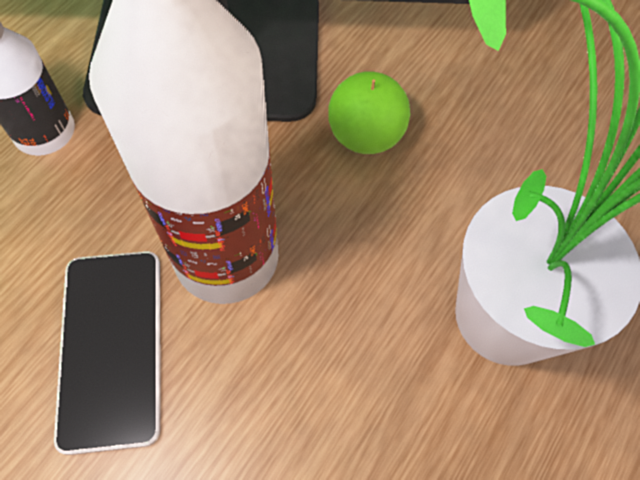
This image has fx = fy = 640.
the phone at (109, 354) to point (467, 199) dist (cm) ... 33
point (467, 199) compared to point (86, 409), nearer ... point (86, 409)
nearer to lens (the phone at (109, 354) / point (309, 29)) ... phone at (109, 354)
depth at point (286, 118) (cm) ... 59
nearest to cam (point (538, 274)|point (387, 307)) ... point (538, 274)
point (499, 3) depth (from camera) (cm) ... 20
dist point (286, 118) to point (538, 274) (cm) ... 28
